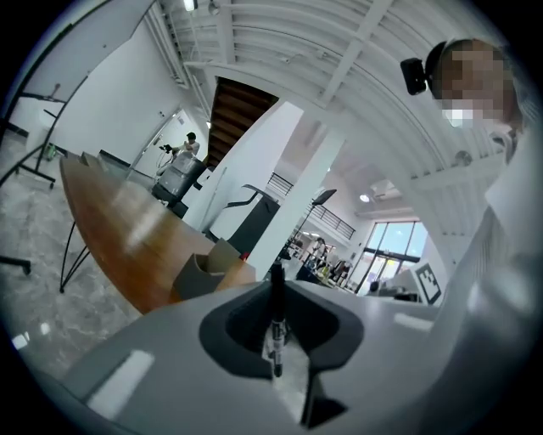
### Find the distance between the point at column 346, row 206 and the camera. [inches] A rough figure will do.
Its depth is about 280 inches.

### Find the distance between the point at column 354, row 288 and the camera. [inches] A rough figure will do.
Its depth is about 221 inches.

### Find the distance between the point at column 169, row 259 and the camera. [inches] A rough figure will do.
Its depth is about 13 inches.

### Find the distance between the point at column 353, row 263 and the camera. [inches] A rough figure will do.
Its depth is about 258 inches.

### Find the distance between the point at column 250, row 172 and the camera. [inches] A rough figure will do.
Its depth is about 88 inches.

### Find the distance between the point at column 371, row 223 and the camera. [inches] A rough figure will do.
Its depth is about 266 inches.

